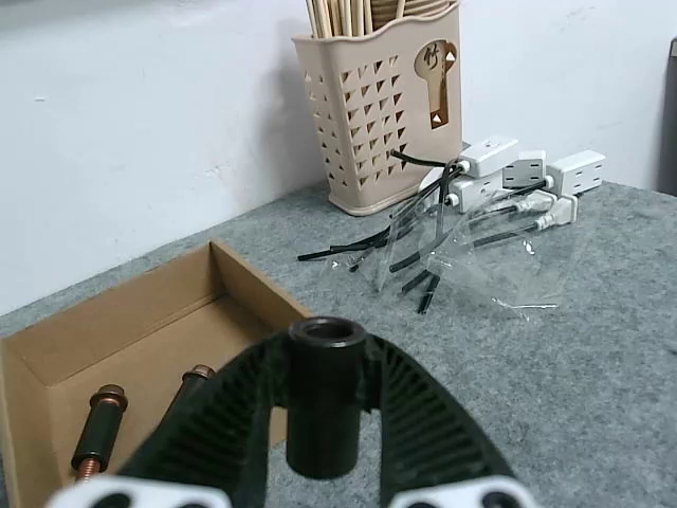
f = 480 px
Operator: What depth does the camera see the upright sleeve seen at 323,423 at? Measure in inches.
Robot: 5 inches
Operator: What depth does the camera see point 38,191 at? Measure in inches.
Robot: 16 inches
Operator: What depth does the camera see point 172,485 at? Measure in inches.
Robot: 3 inches
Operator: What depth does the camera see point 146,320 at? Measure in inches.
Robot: 13 inches
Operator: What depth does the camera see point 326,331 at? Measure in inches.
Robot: 5 inches
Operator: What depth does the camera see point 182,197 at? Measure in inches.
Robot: 19 inches
